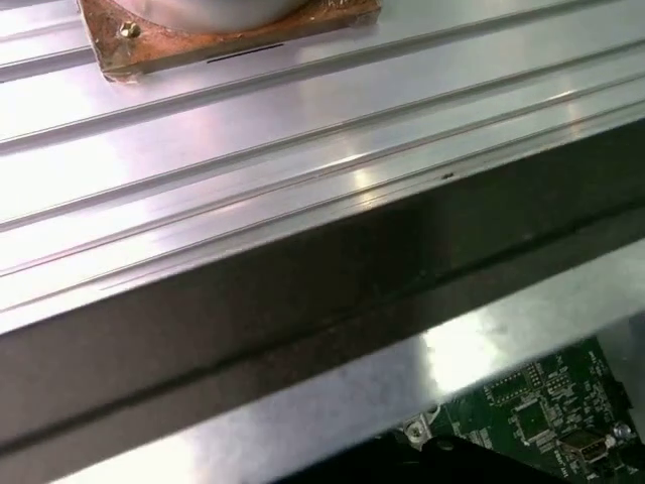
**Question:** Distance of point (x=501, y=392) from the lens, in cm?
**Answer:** About 19.0 cm from the camera.

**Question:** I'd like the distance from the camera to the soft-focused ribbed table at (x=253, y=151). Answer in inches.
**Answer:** Maybe 8.4 in.

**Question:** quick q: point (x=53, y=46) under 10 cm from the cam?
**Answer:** no

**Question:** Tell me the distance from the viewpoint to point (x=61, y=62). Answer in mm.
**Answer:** It's 206 mm away.

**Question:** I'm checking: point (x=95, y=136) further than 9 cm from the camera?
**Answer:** yes

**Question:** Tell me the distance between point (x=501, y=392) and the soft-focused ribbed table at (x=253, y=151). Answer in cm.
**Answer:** They're about 17.3 cm apart.

